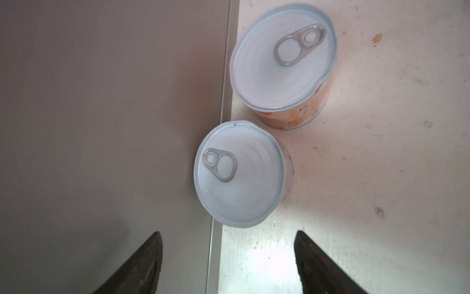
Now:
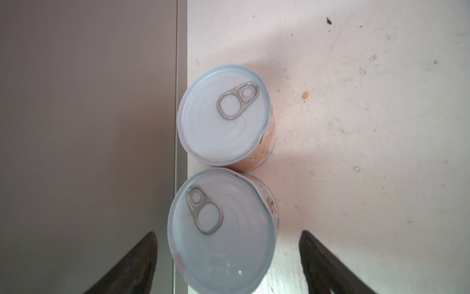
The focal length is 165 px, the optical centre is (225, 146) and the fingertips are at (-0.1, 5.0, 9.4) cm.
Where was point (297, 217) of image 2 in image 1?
[342, 168]
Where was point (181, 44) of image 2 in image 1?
out of view
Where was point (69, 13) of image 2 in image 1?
out of view
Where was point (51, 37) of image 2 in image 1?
out of view
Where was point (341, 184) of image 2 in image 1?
[402, 139]
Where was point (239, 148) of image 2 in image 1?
[290, 97]
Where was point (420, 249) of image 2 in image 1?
out of view
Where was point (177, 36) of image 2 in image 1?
out of view
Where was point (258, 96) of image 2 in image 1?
[322, 41]
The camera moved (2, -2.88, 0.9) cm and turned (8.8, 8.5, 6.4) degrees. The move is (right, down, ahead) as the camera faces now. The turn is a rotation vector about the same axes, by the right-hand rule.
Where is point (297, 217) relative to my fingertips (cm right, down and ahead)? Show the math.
In image 1: (342, 168)
Lens distortion: small
Corrected for the turn = (342, 168) rotated by (-8.8, -8.5, -6.4) degrees = (314, 180)
Parallax in y = 180 − 217 = -37 px
Pixels from centre = 180 − 146 = 34 px
Depth = (focal length × move down − pixels from centre × move ahead) ÷ parallax = (165 × (-2.88) − 34 × 0.9) ÷ (-37) = (-475.2 − 30.6) ÷ (-37) = -505.8 ÷ (-37) = 13.7 cm
Right of the camera ≈ 6.0 cm
Down from the camera ≈ 5.6 cm
From the fingertips = (right, down, depth) − fingertips = (6.0, 5.6, 13.7) − (-0.1, 5.0, 9.4) = (6.1, 0.6, 4.3) cm
Between the fingers? no
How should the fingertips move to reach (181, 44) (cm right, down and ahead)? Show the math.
In image 1: out of view, so can't triangulate
Depth by eye ≈ 22.5 cm
Right of the camera ≈ -6.1 cm
Down from the camera ≈ -13.1 cm
From the fingertips = (right, down, depth) − fingertips = (-6.1, -13.1, 22.5) − (-0.1, 5.0, 9.4) = (-6.0, -18.1, 13.1) cm
Between the fingers? no
